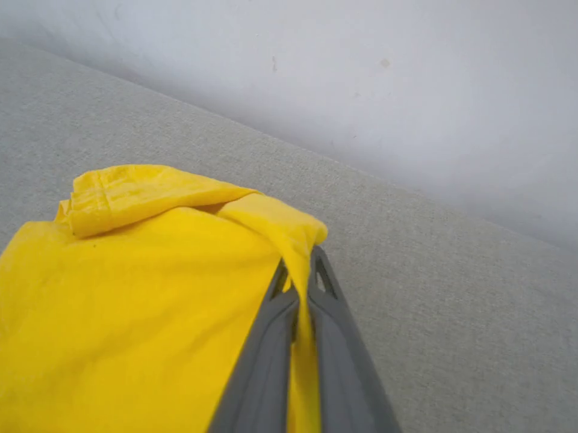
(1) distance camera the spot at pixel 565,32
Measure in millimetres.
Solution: 207 millimetres
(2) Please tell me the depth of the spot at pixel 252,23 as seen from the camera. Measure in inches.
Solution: 12.3 inches
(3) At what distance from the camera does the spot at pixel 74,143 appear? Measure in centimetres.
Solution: 27.1 centimetres
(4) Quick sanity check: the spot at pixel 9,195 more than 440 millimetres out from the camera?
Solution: no
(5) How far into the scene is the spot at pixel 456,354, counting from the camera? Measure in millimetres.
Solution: 205 millimetres
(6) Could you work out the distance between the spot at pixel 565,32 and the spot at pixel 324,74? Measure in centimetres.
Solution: 21.1 centimetres
